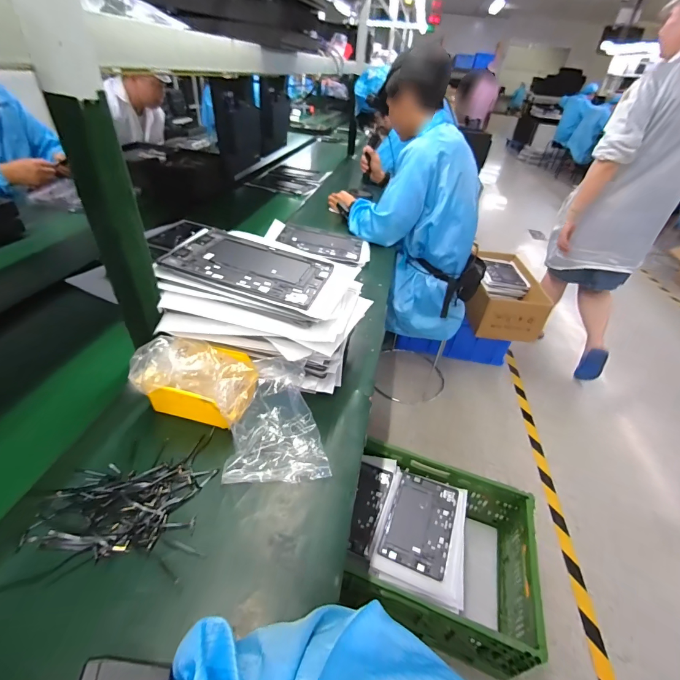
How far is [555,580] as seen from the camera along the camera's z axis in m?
1.02

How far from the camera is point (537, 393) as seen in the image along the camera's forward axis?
1.52 meters

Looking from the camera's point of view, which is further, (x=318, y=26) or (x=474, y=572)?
(x=318, y=26)

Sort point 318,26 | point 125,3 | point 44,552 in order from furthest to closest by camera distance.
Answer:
point 318,26 > point 125,3 > point 44,552

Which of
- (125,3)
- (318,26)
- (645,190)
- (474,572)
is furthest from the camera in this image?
(318,26)

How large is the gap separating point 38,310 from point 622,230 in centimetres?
197.2

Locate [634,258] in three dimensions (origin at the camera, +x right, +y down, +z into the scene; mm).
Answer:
(1254, -349, 1469)

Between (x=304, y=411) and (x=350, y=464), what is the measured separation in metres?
0.10

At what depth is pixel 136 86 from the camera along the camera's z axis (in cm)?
156.2

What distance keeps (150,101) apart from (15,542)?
190.9cm

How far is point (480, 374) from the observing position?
158.8 cm

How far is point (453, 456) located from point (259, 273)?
1209mm

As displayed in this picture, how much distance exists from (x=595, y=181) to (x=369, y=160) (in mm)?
899

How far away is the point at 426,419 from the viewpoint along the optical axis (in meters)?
1.56

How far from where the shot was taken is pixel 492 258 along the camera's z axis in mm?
1798

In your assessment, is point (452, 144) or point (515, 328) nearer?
point (452, 144)

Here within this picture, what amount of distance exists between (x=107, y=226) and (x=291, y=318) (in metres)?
0.26

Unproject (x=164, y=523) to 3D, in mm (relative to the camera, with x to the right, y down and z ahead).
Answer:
(-207, 216, 407)

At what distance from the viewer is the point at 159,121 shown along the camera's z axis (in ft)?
5.99

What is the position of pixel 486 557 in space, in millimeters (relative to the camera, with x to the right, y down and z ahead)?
(495, 735, 1165)

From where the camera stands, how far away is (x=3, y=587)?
0.34 m

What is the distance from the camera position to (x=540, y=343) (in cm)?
199.2

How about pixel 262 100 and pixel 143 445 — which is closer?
pixel 143 445
